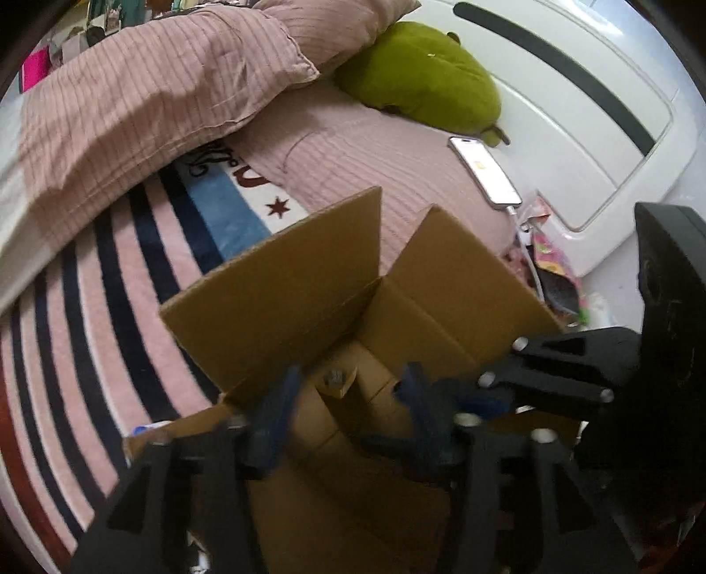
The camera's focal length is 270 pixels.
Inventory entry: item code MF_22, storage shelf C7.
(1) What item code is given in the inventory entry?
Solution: The item code is MF_22.
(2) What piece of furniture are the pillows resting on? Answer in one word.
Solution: Bed
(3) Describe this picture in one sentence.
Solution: A black gripper reaches into an open cardboard box with a small brown object inside, with a striped blanket, pillows, a green cushion and a phone around it.
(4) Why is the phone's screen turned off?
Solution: The phone's screen is actually lit up.
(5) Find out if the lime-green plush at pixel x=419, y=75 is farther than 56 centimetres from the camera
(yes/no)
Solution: no
